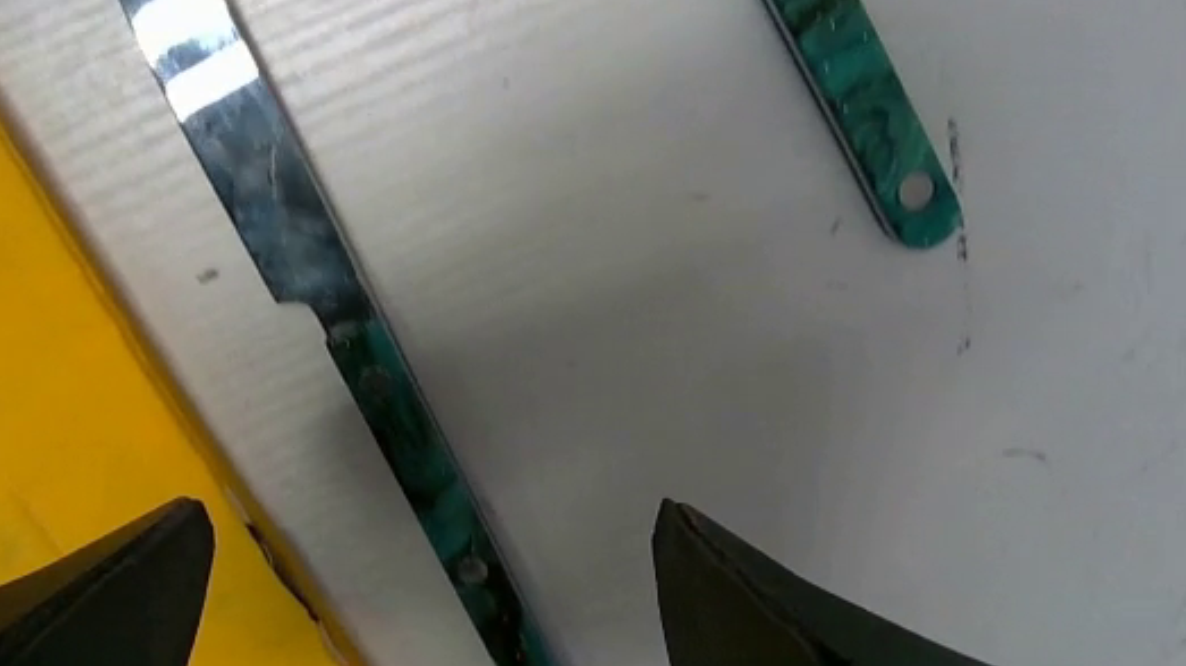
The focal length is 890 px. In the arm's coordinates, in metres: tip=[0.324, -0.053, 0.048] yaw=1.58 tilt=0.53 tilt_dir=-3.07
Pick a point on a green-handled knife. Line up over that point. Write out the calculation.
Green-handled knife: pixel (354, 334)
Spot straight below the gripper: (443, 449)
Error right in the picture ~ -0.018 m
Error up in the picture ~ 0.023 m
Picture right, in the arm's axes = (cos(yaw), sin(yaw)) = (cos(1.58), sin(1.58)) = (-0.009, 1.000)
Picture up, in the arm's axes = (-sin(yaw), cos(yaw)) = (-1.000, -0.009)
Move = error right * picture right + error up * picture up = -0.018 * (-0.009, 1.000) + 0.023 * (-1.000, -0.009) = (-0.023, -0.018) m
New position = tip + move = (0.324, -0.053) + (-0.023, -0.018) = (0.301, -0.071) m
Distance to move = sqrt((-0.023)**2 + (-0.018)**2) = 0.029 m
Lined up already (within 0.02 m)? 0.029 >= 0.02, so no
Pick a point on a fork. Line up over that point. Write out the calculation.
Fork: pixel (831, 50)
Spot straight below the gripper: (443, 449)
Error right in the picture ~ 0.066 m
Error up in the picture ~ 0.075 m
Picture right, in the arm's axes = (cos(yaw), sin(yaw)) = (cos(1.58), sin(1.58)) = (-0.009, 1.000)
Picture up, in the arm's axes = (-sin(yaw), cos(yaw)) = (-1.000, -0.009)
Move = error right * picture right + error up * picture up = 0.066 * (-0.009, 1.000) + 0.075 * (-1.000, -0.009) = (-0.076, 0.065) m
New position = tip + move = (0.324, -0.053) + (-0.076, 0.065) = (0.248, 0.012) m
Distance to move = sqrt((-0.076)**2 + 0.065**2) = 0.100 m
Lined up already (within 0.02 m)? 0.100 >= 0.02, so no
